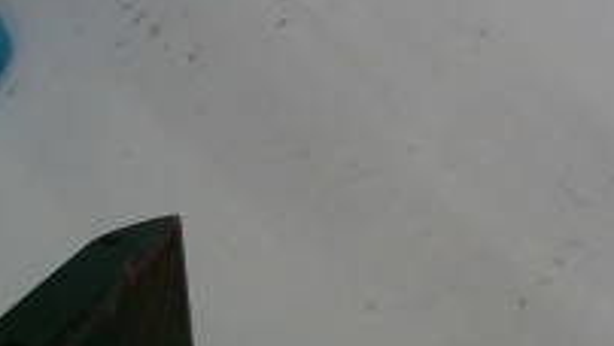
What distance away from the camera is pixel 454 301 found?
0.740ft

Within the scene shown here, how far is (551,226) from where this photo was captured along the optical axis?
0.23 m

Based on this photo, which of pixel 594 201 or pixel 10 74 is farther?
pixel 10 74

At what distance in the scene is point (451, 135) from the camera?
0.794 ft

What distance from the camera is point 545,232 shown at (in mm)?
225

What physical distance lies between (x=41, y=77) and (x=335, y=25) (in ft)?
0.40

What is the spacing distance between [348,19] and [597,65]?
97 millimetres

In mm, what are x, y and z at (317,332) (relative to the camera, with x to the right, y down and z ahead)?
(4, 57, 233)

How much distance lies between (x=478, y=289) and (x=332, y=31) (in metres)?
0.12

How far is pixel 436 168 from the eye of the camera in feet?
0.79

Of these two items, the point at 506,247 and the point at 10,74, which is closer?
the point at 506,247

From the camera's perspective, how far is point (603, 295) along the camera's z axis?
8.46 inches

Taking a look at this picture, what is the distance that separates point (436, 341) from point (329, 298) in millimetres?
41

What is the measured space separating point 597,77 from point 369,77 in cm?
8.5

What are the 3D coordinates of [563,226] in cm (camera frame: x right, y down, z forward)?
(9.1, 1.9, 22.4)

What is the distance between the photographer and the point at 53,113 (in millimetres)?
279

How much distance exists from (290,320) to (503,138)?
10.2 cm

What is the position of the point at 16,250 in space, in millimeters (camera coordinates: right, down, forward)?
(-109, 30, 266)

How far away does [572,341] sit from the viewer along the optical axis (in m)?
0.21

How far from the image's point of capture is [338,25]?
0.26 metres
